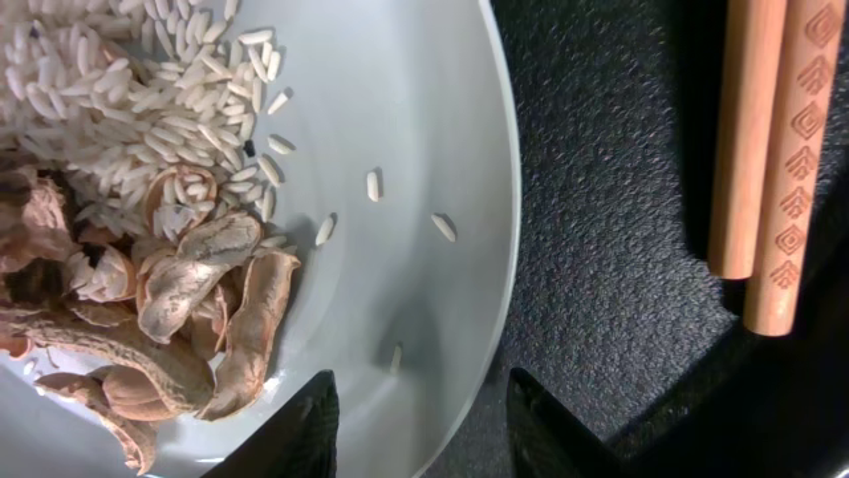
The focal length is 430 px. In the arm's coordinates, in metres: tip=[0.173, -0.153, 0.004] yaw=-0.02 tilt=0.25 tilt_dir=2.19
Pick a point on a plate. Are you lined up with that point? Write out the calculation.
Plate: pixel (395, 110)
Going straight down, the gripper lands at: (422, 392)
Gap right in the image ≈ -0.007 m
Gap up in the image ≈ 0.060 m
Image right, in the arm's axes = (cos(yaw), sin(yaw)) = (cos(-0.02), sin(-0.02)) = (1.000, -0.020)
Image up, in the arm's axes = (-sin(yaw), cos(yaw)) = (0.020, 1.000)
Move = gap right × image right + gap up × image up = -0.007 × (1.000, -0.020) + 0.060 × (0.020, 1.000) = (-0.006, 0.060) m
New position = tip + move = (0.173, -0.153) + (-0.006, 0.060) = (0.167, -0.093) m
Distance to move = √((-0.006)² + 0.060²) = 0.060 m
Lined up (within 0.02 m)? 0.060 ≥ 0.02, so no
